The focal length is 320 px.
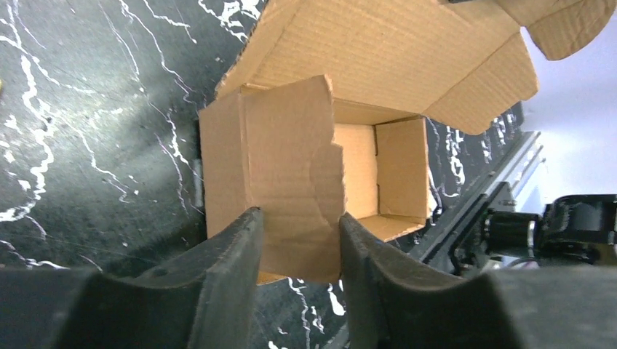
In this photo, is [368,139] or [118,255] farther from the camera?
[368,139]

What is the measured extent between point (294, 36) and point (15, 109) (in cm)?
13.6

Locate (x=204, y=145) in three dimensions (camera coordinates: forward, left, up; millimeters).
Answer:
(189, 59, 19)

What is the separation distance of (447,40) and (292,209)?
13.7cm

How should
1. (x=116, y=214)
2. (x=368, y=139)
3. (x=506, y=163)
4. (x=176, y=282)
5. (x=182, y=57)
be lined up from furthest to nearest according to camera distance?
(x=506, y=163)
(x=368, y=139)
(x=182, y=57)
(x=116, y=214)
(x=176, y=282)

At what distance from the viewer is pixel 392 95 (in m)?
0.215

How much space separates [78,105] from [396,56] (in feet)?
0.572

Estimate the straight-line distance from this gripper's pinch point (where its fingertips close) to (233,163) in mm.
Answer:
44

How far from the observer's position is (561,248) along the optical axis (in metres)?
0.361

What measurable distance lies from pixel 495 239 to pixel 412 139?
258 mm

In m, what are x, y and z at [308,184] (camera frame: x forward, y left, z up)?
(0.138, -0.002, -0.003)

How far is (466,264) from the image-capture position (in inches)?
16.24

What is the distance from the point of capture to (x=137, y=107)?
7.08 inches

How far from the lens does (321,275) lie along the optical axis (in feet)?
0.455

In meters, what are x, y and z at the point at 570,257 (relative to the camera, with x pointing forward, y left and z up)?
(0.353, -0.304, -0.090)

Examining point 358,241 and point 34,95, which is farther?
point 34,95

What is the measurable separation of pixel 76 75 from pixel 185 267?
0.471ft

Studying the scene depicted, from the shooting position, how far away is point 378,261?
0.084 m

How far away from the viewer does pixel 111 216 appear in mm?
171

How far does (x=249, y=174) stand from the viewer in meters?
0.154

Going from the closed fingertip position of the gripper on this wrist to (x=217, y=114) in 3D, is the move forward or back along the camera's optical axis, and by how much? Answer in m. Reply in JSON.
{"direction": "forward", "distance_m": 0.023}

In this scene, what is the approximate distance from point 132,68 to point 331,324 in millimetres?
244

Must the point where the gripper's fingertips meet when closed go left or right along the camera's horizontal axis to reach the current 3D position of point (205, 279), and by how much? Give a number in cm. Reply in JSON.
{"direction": "left", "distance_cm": 1.9}

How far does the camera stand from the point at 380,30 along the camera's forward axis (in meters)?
0.158

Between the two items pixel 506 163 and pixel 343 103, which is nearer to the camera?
pixel 343 103

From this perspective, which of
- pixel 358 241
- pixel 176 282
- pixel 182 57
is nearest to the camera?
pixel 176 282

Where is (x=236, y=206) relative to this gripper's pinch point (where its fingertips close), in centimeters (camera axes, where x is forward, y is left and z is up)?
(1.5, 3.2, 0.2)
